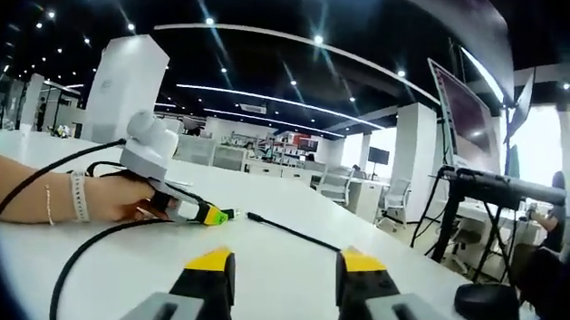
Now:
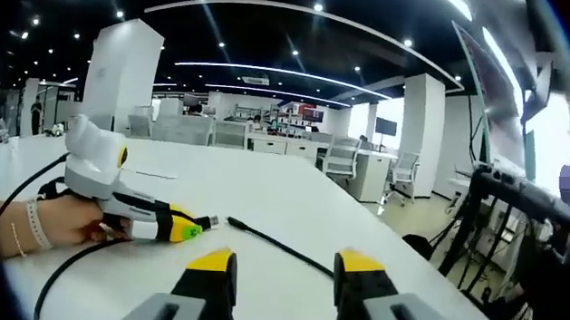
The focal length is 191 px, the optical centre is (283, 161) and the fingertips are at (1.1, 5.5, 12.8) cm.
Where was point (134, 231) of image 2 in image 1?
[180, 210]
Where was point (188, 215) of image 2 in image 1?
[215, 206]
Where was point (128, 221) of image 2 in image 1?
[175, 201]
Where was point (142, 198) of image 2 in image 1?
[180, 188]
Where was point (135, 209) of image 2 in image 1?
[180, 193]
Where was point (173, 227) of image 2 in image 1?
[209, 212]
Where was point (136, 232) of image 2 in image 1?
[181, 211]
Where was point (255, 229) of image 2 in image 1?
[270, 221]
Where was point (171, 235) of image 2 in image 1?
[206, 218]
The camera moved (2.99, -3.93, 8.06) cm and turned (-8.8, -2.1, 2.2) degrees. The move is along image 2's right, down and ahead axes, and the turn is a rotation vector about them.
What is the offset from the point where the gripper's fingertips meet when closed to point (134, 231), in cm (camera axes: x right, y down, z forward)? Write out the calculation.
In image 1: (180, 210)
Lens distortion: too large to triangulate
Estimated depth ≈ 13.6 cm
Right of the camera ≈ -14.6 cm
Down from the camera ≈ 6.9 cm
Offset = (right, down, depth) − fingertips = (-14.6, 6.9, 13.6) − (1.1, 5.5, 12.8) = (-15.7, 1.4, 0.8) cm
Between the fingers? no
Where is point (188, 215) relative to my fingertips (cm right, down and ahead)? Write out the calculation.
In image 1: (215, 206)
Lens distortion: too large to triangulate
Estimated depth ≈ 21.6 cm
Right of the camera ≈ -12.2 cm
Down from the camera ≈ 6.9 cm
Offset = (right, down, depth) − fingertips = (-12.2, 6.9, 21.6) − (1.1, 5.5, 12.8) = (-13.3, 1.4, 8.8) cm
Between the fingers? no
